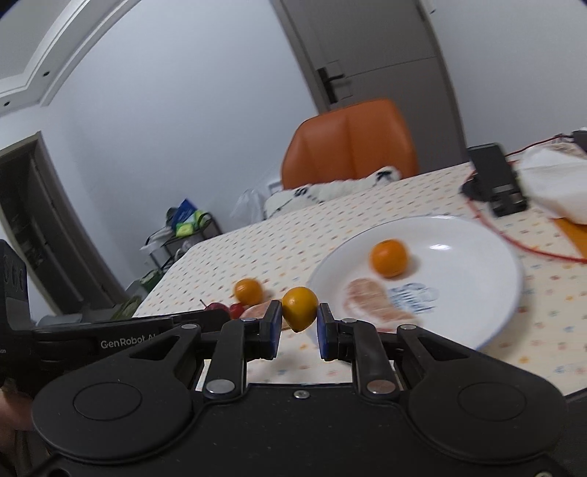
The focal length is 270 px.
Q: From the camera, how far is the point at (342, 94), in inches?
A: Maybe 57.9 inches.
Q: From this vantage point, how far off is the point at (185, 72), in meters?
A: Estimated at 1.479 meters.
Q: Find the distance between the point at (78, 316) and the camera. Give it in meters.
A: Close to 1.150 meters.
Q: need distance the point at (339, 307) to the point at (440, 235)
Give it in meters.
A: Straight line: 0.137 meters.
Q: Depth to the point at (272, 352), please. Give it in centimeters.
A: 9.6 centimeters from the camera.
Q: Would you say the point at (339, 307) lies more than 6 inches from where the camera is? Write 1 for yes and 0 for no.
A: 1
